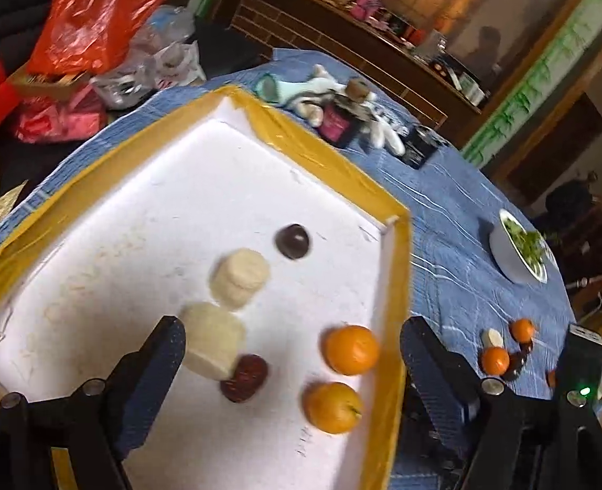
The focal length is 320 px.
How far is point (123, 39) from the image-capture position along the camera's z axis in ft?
1.705

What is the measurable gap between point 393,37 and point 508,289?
110.7 cm

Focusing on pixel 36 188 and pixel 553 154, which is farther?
pixel 553 154

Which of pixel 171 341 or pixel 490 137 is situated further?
pixel 490 137

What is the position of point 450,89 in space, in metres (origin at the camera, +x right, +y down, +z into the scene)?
(0.575, -0.587, 1.034)

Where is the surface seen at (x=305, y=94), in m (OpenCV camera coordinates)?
(0.006, -0.189, 0.378)

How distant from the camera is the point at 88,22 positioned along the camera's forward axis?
18.04 inches

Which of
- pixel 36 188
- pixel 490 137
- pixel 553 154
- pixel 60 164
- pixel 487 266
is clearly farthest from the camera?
pixel 553 154

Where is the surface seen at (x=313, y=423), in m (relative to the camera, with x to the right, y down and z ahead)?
(0.008, 0.107, 0.174)

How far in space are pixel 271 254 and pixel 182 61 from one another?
808 millimetres

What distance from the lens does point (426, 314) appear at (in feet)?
0.984

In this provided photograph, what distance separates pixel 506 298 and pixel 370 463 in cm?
37.6

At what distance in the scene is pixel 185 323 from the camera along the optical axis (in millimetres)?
154

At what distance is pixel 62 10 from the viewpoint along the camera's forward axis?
1.339ft

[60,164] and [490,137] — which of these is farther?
[490,137]

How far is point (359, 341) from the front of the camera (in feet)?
0.668

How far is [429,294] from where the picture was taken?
0.319m

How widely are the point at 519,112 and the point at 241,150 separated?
1.411 metres

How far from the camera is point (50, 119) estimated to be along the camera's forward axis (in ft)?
1.576

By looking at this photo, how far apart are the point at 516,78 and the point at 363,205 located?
45.42 inches

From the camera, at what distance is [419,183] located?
1.524ft

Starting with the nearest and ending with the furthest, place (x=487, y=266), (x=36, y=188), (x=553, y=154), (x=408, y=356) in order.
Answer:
(x=408, y=356) → (x=36, y=188) → (x=487, y=266) → (x=553, y=154)

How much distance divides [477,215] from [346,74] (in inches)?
15.68
